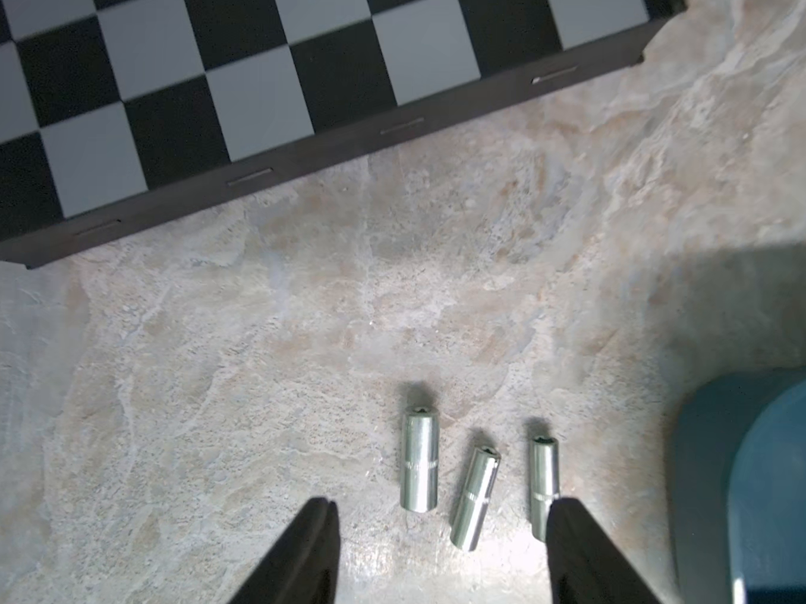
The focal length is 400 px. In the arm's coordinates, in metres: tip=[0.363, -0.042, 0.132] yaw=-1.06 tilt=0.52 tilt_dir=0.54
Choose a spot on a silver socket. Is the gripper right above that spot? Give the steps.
Silver socket: at (487, 459)
Going straight down, the gripper lands at: (447, 402)
Offset right in the picture ≈ 0.020 m
Offset up in the picture ≈ -0.025 m
Picture right, in the arm's axes = (cos(yaw), sin(yaw)) = (cos(-1.06), sin(-1.06)) = (0.489, -0.872)
Picture up, in the arm's axes = (-sin(yaw), cos(yaw)) = (0.872, 0.489)
Move = offset right × picture right + offset up × picture up = 0.020 × (0.489, -0.872) + (-0.025) × (0.872, 0.489) = (-0.012, -0.030) m
Goal = tip + move = (0.363, -0.042) + (-0.012, -0.030) = (0.351, -0.072) m
Distance to move = √((-0.012)² + (-0.030)²) = 0.032 m
Lined up (within 0.02 m)? 0.032 ≥ 0.02, so no
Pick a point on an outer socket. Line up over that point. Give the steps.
Outer socket: at (542, 457)
Going straight down, the gripper lands at: (447, 402)
Offset right in the picture ≈ 0.049 m
Offset up in the picture ≈ -0.024 m
Picture right, in the arm's axes = (cos(yaw), sin(yaw)) = (cos(-1.06), sin(-1.06)) = (0.489, -0.872)
Picture up, in the arm's axes = (-sin(yaw), cos(yaw)) = (0.872, 0.489)
Move = offset right × picture right + offset up × picture up = 0.049 × (0.489, -0.872) + (-0.024) × (0.872, 0.489) = (0.003, -0.054) m
Goal = tip + move = (0.363, -0.042) + (0.003, -0.054) = (0.366, -0.096) m
Distance to move = √(0.003² + (-0.054)²) = 0.054 m
Already lined up (within 0.02 m)? 0.054 ≥ 0.02, so no
